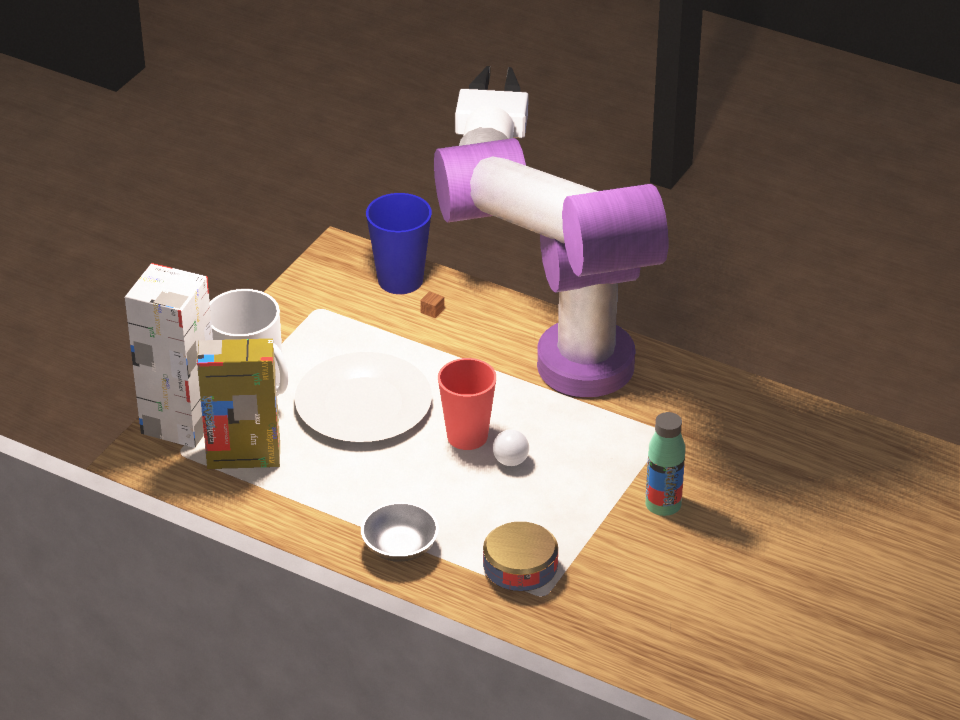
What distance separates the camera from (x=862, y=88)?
4.882 m

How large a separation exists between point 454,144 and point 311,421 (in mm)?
1811

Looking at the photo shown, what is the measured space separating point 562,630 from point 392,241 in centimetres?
62.4

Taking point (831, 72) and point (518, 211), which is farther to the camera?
point (831, 72)

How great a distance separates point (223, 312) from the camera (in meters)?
3.042

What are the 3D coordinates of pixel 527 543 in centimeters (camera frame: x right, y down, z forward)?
(5.4, 20.7, 280.8)

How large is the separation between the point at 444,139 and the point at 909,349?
1.017 metres

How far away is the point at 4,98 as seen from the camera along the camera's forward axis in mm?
4856

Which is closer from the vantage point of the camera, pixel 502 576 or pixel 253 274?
pixel 502 576

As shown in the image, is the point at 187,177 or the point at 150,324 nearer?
the point at 150,324

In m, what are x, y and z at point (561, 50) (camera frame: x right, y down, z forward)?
(0.163, -0.619, 4.985)

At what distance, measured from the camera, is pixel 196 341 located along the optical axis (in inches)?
114.51

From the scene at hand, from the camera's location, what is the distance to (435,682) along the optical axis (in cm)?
236.7

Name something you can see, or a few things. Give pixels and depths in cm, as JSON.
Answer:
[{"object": "box", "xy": [239, 403], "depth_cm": 288.9}, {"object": "can", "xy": [520, 556], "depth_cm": 279.3}]

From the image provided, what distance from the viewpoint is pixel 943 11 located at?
4.809 m

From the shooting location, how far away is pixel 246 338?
296.9cm

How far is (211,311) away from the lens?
3019 millimetres

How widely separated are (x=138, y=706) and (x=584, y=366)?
722 millimetres
